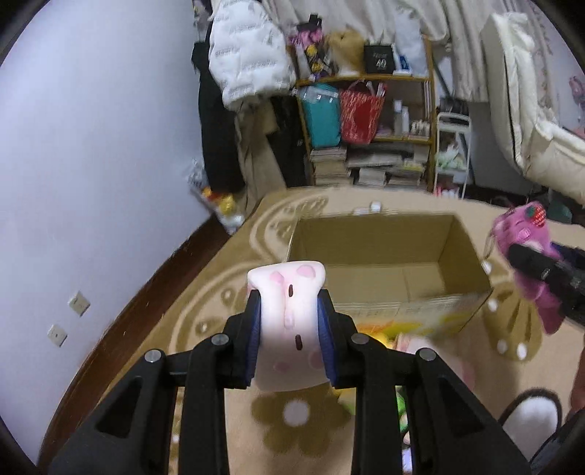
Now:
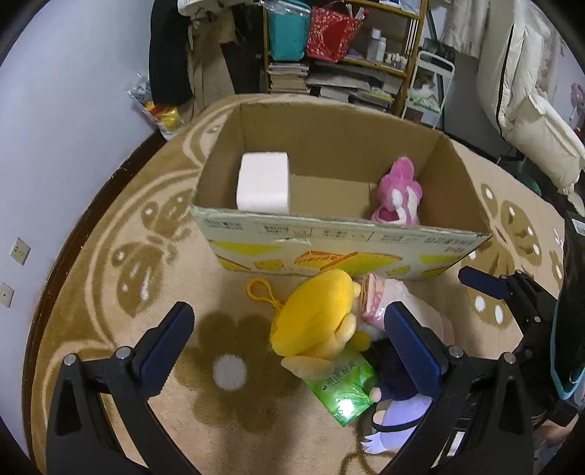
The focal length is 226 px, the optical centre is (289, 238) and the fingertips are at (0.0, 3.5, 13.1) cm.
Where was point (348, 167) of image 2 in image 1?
[385, 257]
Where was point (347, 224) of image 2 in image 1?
[381, 306]
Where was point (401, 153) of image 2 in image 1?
[422, 241]
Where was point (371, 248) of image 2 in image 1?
[400, 319]
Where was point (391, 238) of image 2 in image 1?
[412, 310]
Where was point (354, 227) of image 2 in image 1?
[386, 307]
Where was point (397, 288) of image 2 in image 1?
[421, 343]
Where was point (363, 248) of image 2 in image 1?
[395, 319]
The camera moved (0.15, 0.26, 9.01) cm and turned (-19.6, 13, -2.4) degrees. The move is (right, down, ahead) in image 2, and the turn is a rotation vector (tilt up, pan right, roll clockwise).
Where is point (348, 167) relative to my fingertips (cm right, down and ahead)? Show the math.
In image 1: (385, 257)
Lens distortion: too large to triangulate
Estimated depth ≈ 27.4 cm
Right of the camera ≈ 7.7 cm
Down from the camera ≈ -9.2 cm
From the fingertips = (right, down, depth) - fingertips = (7.7, -9.2, 27.4) - (0.0, 3.5, 13.1) = (7.7, -12.7, 14.3) cm
Between the fingers? no
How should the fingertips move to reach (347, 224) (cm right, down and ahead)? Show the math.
In image 1: (381, 306)
Lens distortion: too large to triangulate
Estimated depth ≈ 13.5 cm
Right of the camera = (x - centre x) * depth / focal length = (347 - 289) * 13.5 / 226 = 3.5 cm
Down from the camera = (y - centre y) * depth / focal length = (224 - 238) * 13.5 / 226 = -0.8 cm
From the fingertips = (right, down, depth) - fingertips = (3.5, -0.8, 13.5) - (0.0, 3.5, 13.1) = (3.5, -4.3, 0.4) cm
Between the fingers? no
